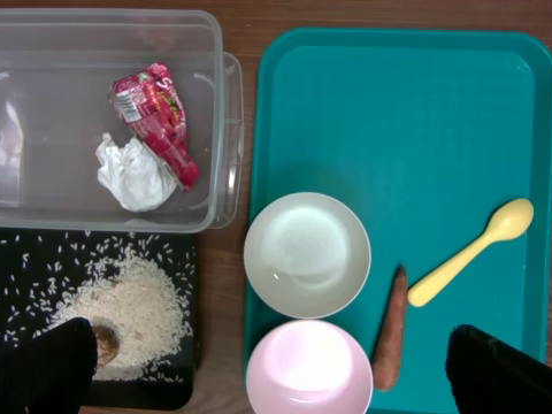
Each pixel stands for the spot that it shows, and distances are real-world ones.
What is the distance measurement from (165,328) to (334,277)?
7.57 inches

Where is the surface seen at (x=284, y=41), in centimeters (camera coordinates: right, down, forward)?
(0.9, -17.6, 39.7)

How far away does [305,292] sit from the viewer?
1.269 feet

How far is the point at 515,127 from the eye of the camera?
0.391 metres

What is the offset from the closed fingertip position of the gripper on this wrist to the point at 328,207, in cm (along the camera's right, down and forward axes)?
(5.5, -3.3, 28.7)

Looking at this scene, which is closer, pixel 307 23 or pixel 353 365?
pixel 353 365

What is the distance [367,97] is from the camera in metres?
0.400

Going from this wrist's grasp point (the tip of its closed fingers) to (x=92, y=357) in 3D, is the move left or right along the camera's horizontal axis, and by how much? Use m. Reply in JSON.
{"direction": "left", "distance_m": 0.045}

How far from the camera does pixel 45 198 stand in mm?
415

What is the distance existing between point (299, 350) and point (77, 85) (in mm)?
378

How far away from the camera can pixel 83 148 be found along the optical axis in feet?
1.355

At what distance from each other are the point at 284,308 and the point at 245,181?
0.140 metres

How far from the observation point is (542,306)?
0.374 meters

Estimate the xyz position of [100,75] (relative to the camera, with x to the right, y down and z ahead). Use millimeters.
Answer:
(-195, -147, 412)

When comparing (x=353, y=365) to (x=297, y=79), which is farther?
(x=297, y=79)

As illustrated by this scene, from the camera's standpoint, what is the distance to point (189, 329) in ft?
1.345

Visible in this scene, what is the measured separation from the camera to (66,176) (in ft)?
1.358

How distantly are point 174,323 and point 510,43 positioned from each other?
1.518 feet

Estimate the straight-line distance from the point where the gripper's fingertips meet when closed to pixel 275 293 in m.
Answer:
0.286

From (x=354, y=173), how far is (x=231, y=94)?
6.18 inches

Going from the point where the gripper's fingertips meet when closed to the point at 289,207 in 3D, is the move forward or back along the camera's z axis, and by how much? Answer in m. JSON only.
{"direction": "forward", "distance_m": 0.285}

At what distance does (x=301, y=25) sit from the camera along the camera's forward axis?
0.405 m

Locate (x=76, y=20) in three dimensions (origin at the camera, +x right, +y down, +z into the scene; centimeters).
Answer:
(-17.8, -16.7, 33.0)

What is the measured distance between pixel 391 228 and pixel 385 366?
14.0 cm

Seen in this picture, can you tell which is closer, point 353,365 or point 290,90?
point 353,365
